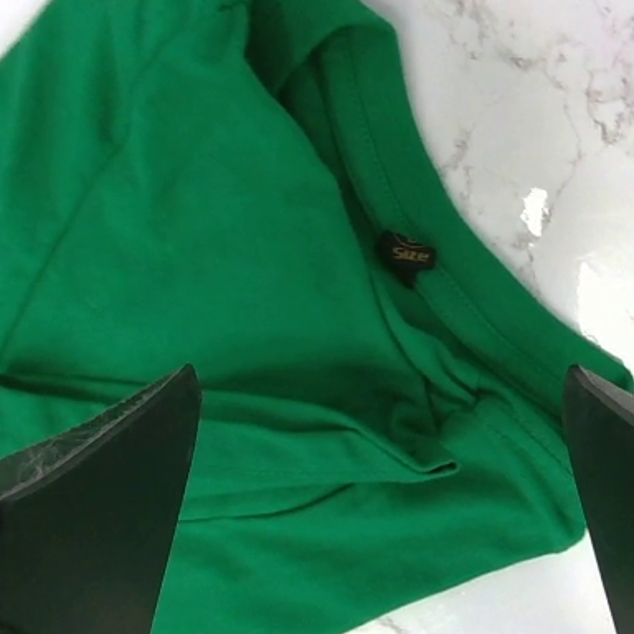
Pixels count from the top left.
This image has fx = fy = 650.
- How far does the TCP still need to travel forward to reach the level of the green cloth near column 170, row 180? In centimeters, please. Roughly is fine. Number only.
= 8
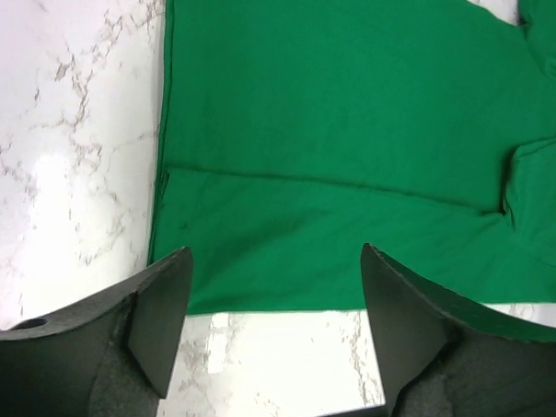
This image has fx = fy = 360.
- How far does the TCP still need to travel forward to reach the level of the green cloth near column 335, row 121? In centimeters, please. Roughly is fine. Number only.
= 18
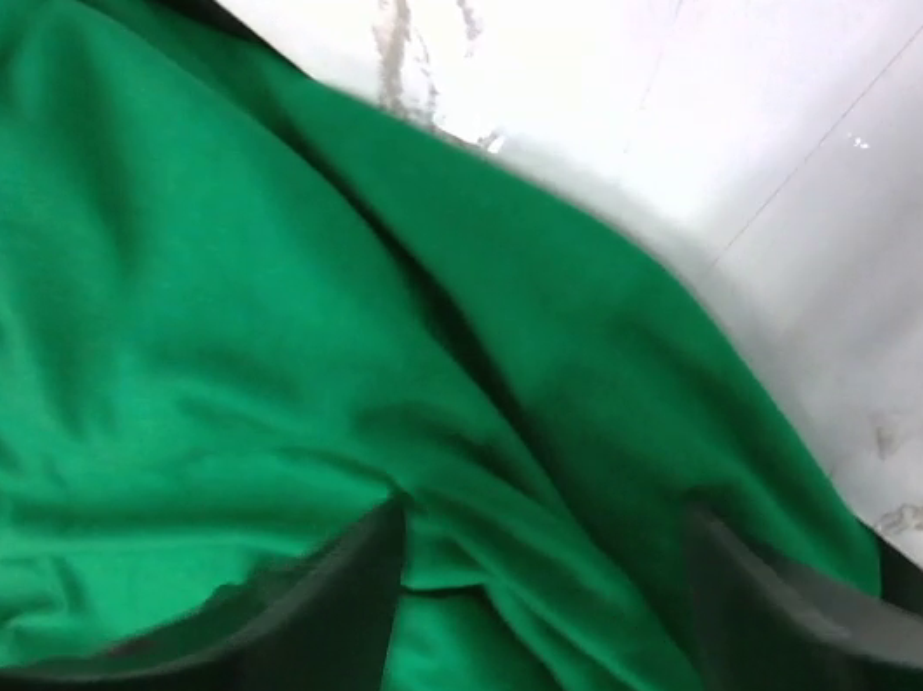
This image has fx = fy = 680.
- How far does the TCP still need to travel forward to reach the level of the green cloth near column 284, row 312? In centimeters, please. Roughly is fine. Number only.
= 2
